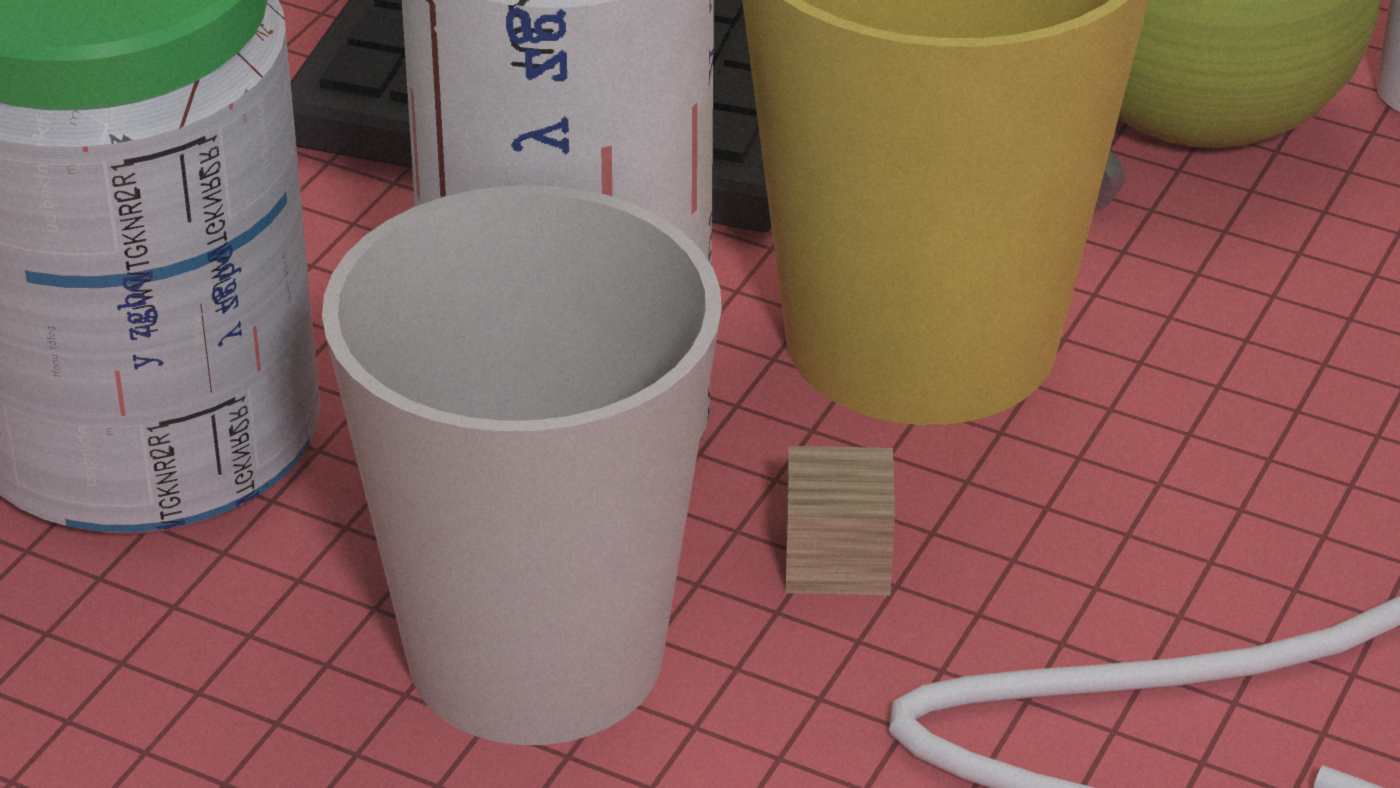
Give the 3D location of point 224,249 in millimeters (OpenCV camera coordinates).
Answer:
(-97, -30, 657)

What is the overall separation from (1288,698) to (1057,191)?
118mm

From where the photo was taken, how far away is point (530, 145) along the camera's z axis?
0.64m

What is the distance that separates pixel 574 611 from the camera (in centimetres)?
62.3

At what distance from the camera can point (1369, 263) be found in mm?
778

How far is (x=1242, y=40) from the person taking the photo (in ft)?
2.51

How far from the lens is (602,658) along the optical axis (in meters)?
0.64

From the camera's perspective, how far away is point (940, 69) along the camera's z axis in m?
0.65

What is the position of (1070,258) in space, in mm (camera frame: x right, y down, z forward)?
(82, -30, 714)

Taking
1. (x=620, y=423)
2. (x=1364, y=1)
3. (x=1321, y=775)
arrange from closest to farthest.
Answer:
(x=620, y=423), (x=1321, y=775), (x=1364, y=1)

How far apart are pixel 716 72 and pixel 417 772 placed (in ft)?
0.79

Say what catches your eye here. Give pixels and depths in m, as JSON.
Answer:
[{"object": "block", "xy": [840, 520], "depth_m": 0.673}]

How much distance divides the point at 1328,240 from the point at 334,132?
248 millimetres

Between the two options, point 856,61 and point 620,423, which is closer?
point 620,423

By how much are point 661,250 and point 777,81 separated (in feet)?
0.22

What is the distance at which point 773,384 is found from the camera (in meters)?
0.74

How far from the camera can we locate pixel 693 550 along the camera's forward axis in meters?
0.70

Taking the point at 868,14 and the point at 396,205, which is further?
the point at 396,205
